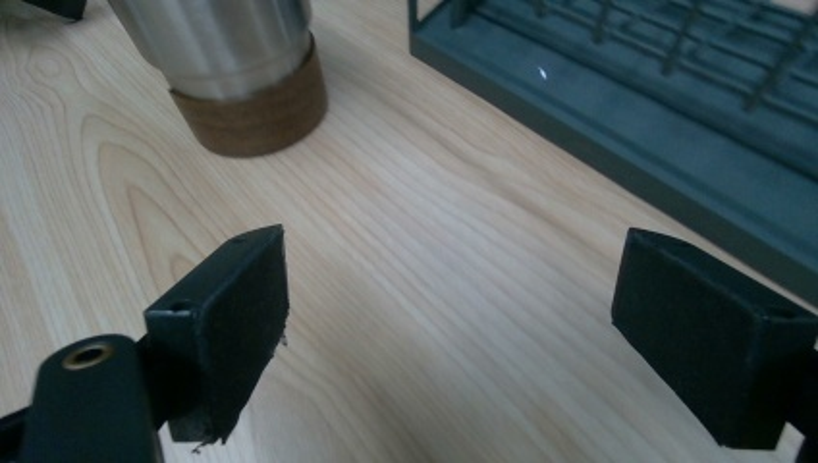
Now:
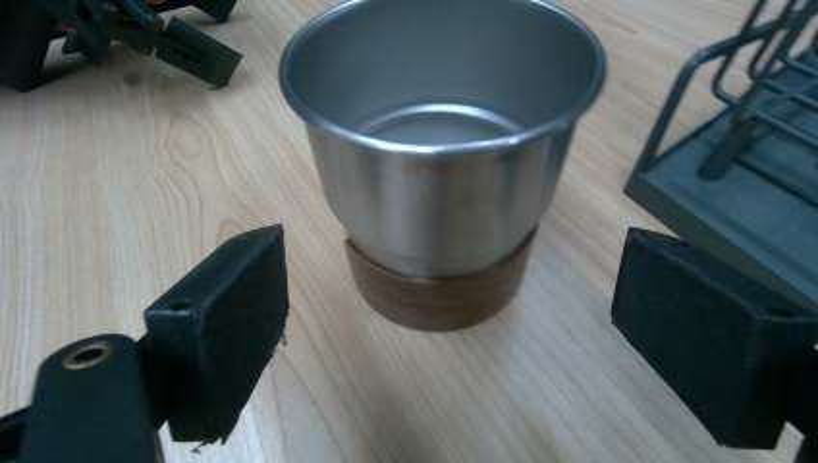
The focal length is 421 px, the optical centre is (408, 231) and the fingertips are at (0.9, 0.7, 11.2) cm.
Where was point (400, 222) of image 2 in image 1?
[192, 40]
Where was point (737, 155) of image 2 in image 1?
[474, 7]
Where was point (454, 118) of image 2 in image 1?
out of view
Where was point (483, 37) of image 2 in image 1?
out of view
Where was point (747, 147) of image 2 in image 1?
[480, 2]
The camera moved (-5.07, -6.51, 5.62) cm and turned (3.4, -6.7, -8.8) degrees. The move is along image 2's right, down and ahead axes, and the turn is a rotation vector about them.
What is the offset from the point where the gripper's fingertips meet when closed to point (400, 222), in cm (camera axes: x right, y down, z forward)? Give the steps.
Match in image 1: (192, 40)
Lens distortion: small
With the camera's turn undone = (192, 40) rotated by (-3.4, 6.7, 8.8) degrees = (282, 53)
Parallax in y = 53 - 222 = -169 px
Pixels from centre = 53 - 231 = -178 px
Depth = (focal length * move down - pixels from centre * move ahead) / parallax = (421 * (-6.51) - (-178) * 5.62) / (-169) = (-2740.71 - (-1000.36)) / (-169) = -1740.35 / (-169) = 10.3 cm
Right of the camera = (x - centre x) * depth / focal length = (400 - 408) * 10.3 / 421 = -0.2 cm
Down from the camera = (y - centre y) * depth / focal length = (222 - 231) * 10.3 / 421 = -0.2 cm
From the fingertips = (right, down, depth) - fingertips = (-0.2, -0.2, 10.3) - (0.9, 0.7, 11.2) = (-1.1, -0.9, -0.9) cm
Between the fingers? maybe
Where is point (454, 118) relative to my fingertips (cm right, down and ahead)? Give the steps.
Match in image 1: out of view, so can't triangulate
Depth by eye: about 14.6 cm
Right of the camera = (x - centre x) * depth / focal length = (454 - 408) * 14.6 / 421 = 1.6 cm
Down from the camera = (y - centre y) * depth / focal length = (118 - 231) * 14.6 / 421 = -3.9 cm
From the fingertips = (right, down, depth) - fingertips = (1.6, -3.9, 14.6) - (0.9, 0.7, 11.2) = (0.7, -4.6, 3.4) cm
Between the fingers? no
